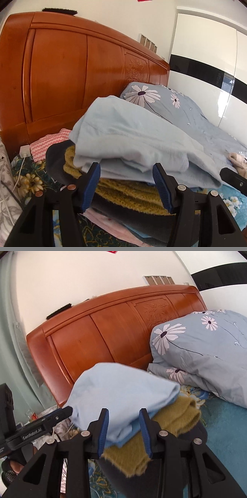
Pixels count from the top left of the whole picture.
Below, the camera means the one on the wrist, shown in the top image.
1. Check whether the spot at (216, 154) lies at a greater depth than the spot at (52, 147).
yes
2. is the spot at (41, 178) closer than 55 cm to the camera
yes
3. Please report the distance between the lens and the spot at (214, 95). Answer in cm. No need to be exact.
I'd say 130 cm.
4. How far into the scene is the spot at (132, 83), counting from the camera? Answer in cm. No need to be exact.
70 cm or so.
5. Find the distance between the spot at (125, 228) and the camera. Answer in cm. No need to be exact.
18 cm, roughly.
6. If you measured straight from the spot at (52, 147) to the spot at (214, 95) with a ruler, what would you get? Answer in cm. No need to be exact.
Close to 191 cm.
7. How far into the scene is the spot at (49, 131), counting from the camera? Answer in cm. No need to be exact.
Somewhere near 46 cm.
